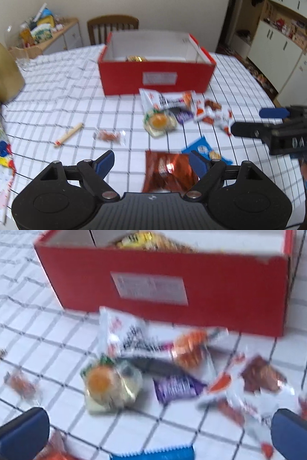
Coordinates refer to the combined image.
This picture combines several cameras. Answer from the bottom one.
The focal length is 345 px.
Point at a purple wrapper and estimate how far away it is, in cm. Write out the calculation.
Position in the image: (176, 389)
Endpoints: (155, 395), (200, 381)
Apparent span = √((200 - 155)² + (395 - 381)²) = 47 px
Real span ≈ 4.5 cm
Distance = focal length · real span / apparent span = 345 · 4.5 / 47 = 33.0 cm
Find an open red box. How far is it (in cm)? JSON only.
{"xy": [170, 284], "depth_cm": 33.6}
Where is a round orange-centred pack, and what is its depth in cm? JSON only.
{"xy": [106, 385], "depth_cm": 30.5}
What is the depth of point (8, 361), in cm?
39.7
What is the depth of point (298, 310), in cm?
36.8
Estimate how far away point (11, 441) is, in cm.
9.5
